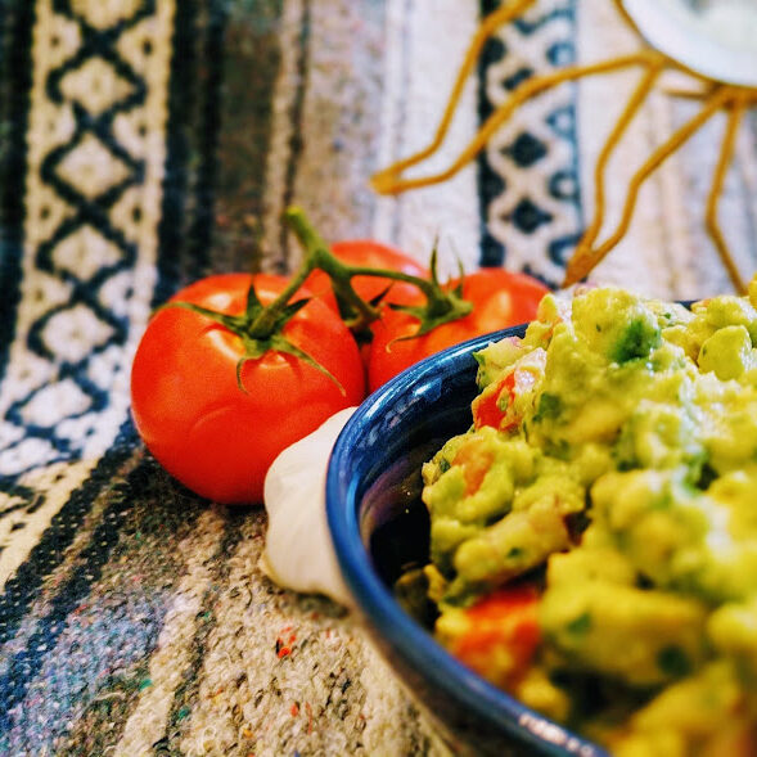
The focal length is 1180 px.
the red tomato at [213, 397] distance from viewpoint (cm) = 33.9
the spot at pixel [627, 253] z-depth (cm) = 50.3
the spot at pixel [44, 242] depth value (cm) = 47.0
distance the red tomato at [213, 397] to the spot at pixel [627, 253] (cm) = 23.1
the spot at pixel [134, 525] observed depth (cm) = 34.6
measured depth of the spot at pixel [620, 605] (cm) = 22.8
